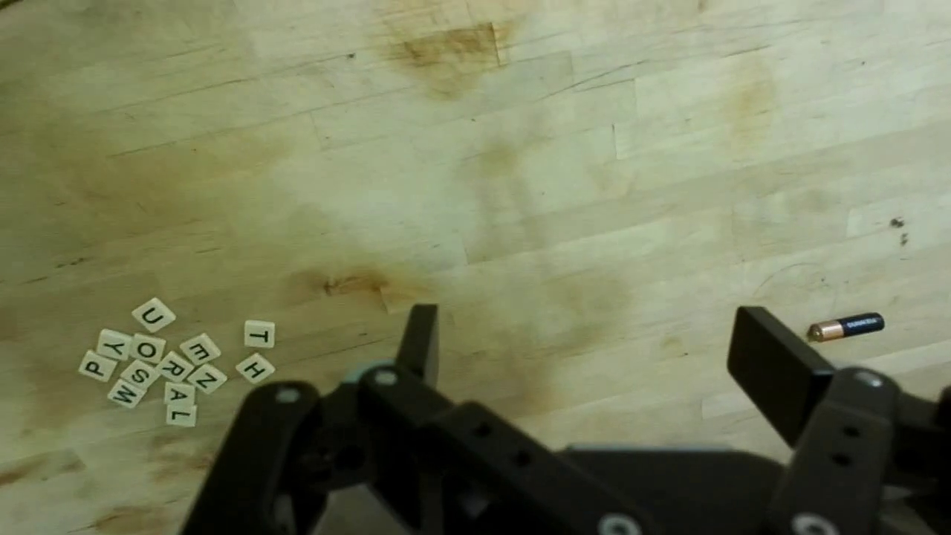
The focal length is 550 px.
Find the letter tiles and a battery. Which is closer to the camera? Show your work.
Letter tiles: at (148, 347), depth ≈ 35.5 cm
Battery: at (847, 327), depth ≈ 40.6 cm
Depths: 35.5 < 40.6
Answer: letter tiles
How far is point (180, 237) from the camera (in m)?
0.328
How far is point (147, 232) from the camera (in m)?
0.325
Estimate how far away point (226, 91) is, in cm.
29.4
